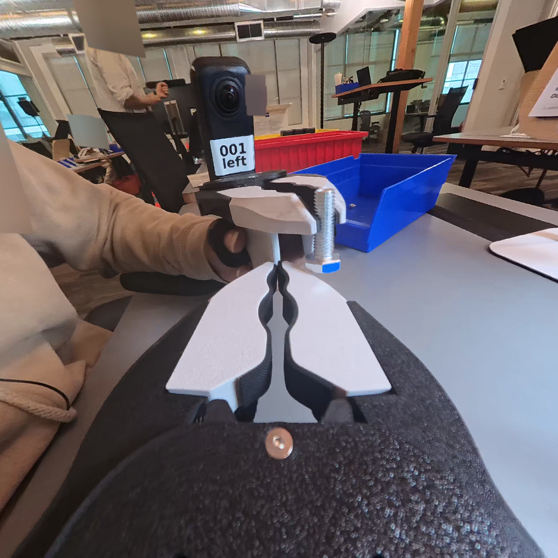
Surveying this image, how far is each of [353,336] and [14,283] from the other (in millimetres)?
278

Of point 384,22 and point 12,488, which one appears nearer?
point 12,488

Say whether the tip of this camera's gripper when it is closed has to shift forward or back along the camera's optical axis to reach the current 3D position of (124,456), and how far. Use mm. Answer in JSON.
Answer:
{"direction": "back", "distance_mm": 94}

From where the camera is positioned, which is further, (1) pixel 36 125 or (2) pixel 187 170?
(1) pixel 36 125

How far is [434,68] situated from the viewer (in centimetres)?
487.0

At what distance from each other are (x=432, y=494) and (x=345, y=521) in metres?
0.017

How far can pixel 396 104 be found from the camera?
2.820 meters

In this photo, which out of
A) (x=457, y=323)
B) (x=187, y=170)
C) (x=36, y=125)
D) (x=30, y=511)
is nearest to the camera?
(x=30, y=511)

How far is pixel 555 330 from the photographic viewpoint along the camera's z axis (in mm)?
225

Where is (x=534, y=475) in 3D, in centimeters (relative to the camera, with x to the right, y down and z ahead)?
(15.4, 11.8, 14.1)

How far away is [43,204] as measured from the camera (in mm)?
273

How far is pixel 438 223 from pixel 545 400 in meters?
0.350

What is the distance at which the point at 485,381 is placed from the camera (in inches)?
7.51

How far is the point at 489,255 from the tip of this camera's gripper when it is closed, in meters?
0.364

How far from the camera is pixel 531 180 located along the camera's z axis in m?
2.967

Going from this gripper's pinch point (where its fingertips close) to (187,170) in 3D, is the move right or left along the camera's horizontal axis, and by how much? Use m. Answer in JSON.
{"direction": "left", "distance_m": 0.512}

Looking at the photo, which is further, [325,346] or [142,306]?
[142,306]

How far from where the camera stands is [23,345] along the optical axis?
19.4 centimetres

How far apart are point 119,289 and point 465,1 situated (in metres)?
6.857

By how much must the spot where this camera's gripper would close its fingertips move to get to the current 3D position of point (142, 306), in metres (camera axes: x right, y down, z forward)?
(-0.185, 0.045, 0.174)

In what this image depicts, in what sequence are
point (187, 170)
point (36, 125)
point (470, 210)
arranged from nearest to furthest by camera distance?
1. point (470, 210)
2. point (187, 170)
3. point (36, 125)

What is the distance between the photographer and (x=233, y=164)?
0.710 ft

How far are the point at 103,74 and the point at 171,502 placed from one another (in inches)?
118.62

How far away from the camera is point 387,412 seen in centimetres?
5.9

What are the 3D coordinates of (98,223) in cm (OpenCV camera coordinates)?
(-25.0, -7.7, 32.5)

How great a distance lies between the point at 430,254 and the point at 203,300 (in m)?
0.344

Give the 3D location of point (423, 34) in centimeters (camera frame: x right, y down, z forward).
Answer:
(294.3, -496.2, 475.5)
